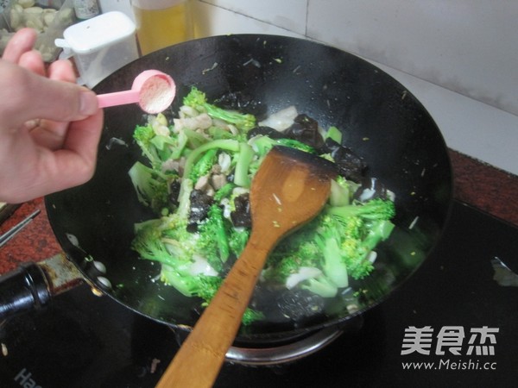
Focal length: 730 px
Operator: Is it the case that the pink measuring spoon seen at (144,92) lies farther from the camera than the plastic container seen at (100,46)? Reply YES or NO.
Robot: NO.
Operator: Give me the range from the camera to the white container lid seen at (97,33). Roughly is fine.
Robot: 634 millimetres.
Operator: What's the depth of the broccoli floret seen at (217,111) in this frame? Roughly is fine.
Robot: 619 millimetres.
